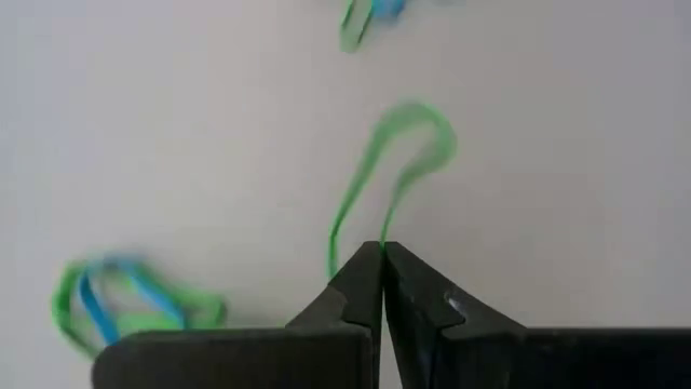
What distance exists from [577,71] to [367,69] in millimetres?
135

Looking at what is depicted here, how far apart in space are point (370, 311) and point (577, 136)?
21.0 cm

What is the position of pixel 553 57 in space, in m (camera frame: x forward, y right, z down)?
(0.218, 0.129, -0.088)

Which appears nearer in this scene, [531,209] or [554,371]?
[554,371]

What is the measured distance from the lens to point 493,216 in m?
0.199

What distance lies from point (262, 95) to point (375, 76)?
65mm

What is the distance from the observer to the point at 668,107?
224 millimetres

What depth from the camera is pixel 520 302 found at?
0.195 m

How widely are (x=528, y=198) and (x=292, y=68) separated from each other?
0.155 metres

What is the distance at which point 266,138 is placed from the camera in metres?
0.189

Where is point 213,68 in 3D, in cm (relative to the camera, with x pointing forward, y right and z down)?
(19.0, -7.4, -7.1)

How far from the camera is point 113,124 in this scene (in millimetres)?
180

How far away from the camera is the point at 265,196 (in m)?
0.185

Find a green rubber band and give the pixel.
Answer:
(405,141)

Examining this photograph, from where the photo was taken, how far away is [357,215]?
190mm

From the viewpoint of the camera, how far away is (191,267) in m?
0.175

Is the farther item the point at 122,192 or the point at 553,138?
the point at 553,138

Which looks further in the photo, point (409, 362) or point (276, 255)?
point (276, 255)
